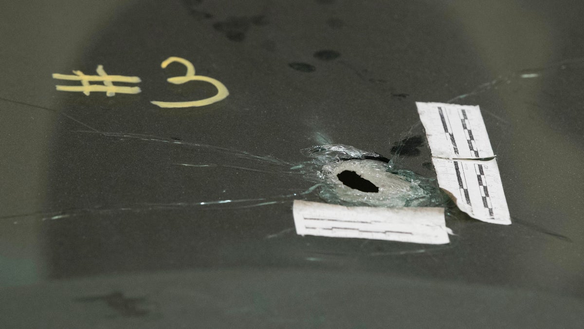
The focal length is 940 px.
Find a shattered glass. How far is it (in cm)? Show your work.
Location: (371, 172)
Opposite edges: (292, 167), (448, 199)
Apparent size = √((448 − 292)² + (199 − 167)²) = 159 px
Real size ≈ 5.2 cm
Depth = focal length × real size / apparent size = 940 × 5.2 / 159 = 30.7 cm
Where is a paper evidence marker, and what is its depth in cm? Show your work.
Location: (465, 159)
Opposite edges: (437, 103), (499, 223)
Apparent size = √((499 − 437)² + (223 − 103)²) = 135 px
Real size ≈ 4.6 cm
Depth = focal length × real size / apparent size = 940 × 4.6 / 135 = 32.0 cm
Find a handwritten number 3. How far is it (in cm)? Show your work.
Location: (190, 78)
Opposite edges: (160, 66), (226, 96)
Apparent size = √((226 − 160)² + (96 − 66)²) = 72 px
Real size ≈ 2.7 cm
Depth = focal length × real size / apparent size = 940 × 2.7 / 72 = 35.2 cm
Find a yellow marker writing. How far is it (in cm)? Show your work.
Location: (98, 87)
Opposite edges: (52, 78), (139, 88)
Apparent size = √((139 − 52)² + (88 − 78)²) = 88 px
Real size ≈ 3.2 cm
Depth = focal length × real size / apparent size = 940 × 3.2 / 88 = 34.2 cm
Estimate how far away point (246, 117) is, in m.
0.335
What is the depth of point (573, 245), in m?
0.296
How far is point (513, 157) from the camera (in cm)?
32.5
